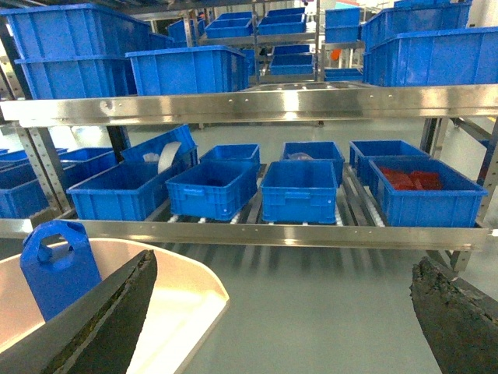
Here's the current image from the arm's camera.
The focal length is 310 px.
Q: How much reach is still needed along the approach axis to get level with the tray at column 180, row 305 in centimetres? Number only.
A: 10.8
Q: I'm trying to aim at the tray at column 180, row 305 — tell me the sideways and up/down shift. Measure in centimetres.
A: left by 7.5 / down by 15.0
